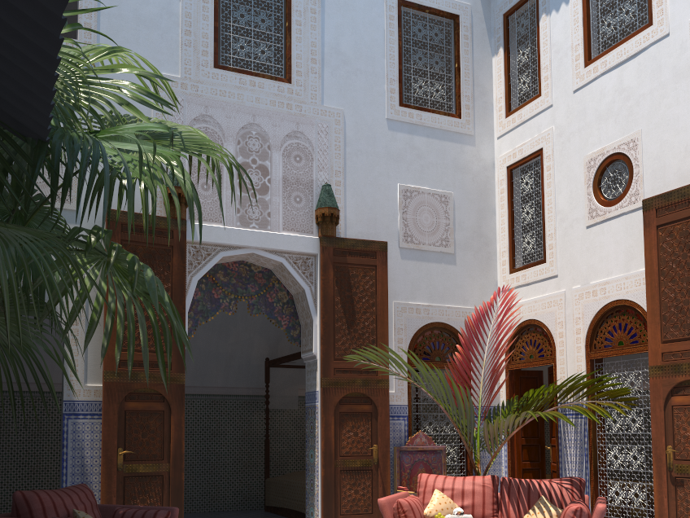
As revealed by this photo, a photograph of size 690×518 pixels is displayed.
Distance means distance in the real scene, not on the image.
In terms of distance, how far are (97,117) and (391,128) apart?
3134 millimetres

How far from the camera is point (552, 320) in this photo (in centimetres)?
581

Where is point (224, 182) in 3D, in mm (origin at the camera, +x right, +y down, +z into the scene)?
(-926, -577, 5598)

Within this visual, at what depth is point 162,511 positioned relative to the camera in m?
3.74

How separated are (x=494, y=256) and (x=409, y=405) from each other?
1632mm

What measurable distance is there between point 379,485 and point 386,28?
3897mm

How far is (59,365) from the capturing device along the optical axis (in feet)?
15.2

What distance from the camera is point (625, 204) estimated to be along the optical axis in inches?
209

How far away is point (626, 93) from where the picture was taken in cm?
547

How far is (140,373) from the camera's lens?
489 centimetres

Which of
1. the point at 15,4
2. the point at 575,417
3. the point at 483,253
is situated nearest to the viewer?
the point at 15,4

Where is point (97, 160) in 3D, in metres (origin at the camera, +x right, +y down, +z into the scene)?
(-1.05, -0.41, 3.09)

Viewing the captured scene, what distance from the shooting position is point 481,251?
21.4 ft

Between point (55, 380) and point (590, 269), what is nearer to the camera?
point (590, 269)

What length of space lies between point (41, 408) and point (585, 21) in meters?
6.12

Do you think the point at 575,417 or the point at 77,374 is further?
the point at 575,417

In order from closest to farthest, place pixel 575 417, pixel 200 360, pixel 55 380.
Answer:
pixel 575 417 < pixel 55 380 < pixel 200 360

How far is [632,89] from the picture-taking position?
542cm

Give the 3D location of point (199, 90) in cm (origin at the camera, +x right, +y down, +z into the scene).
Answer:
(-111, -126, 568)

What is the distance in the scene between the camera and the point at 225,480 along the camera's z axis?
7.77m

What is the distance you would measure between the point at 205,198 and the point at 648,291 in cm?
322

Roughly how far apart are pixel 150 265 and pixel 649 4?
3941mm
